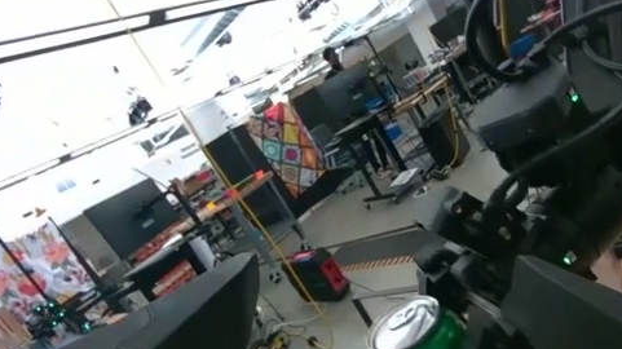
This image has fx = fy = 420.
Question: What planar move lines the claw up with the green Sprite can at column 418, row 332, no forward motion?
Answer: 3.2 cm to the right, 11.1 cm down.

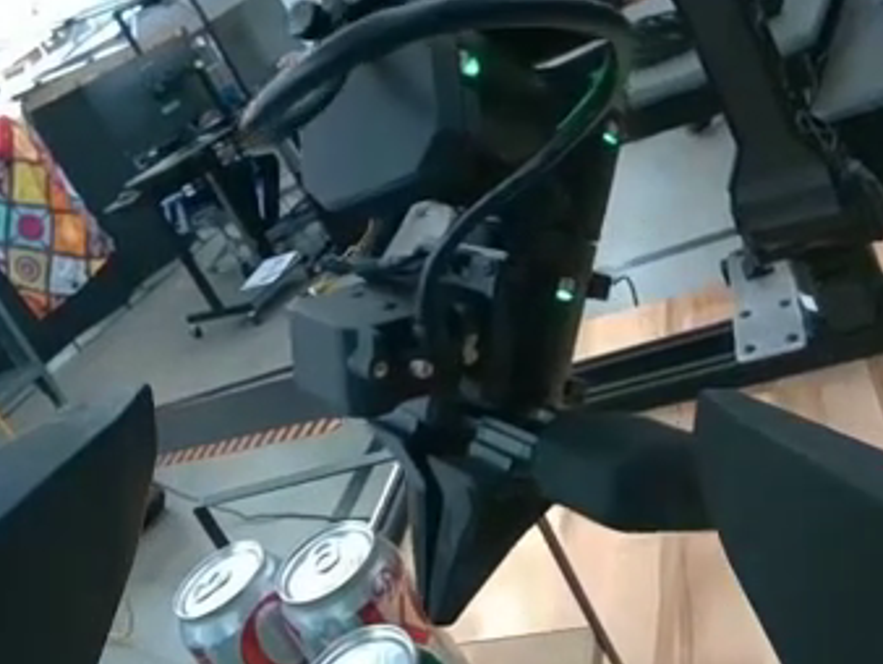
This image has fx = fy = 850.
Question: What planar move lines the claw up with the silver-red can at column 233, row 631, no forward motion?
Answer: 6.8 cm to the left, 25.3 cm down.

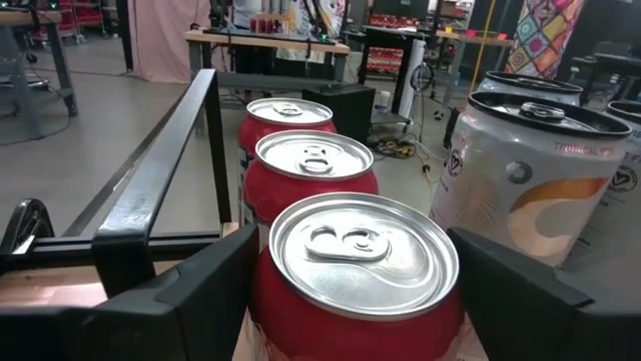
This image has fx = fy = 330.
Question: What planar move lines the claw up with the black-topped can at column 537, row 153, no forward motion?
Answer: 5.8 cm to the right, 2.9 cm up.

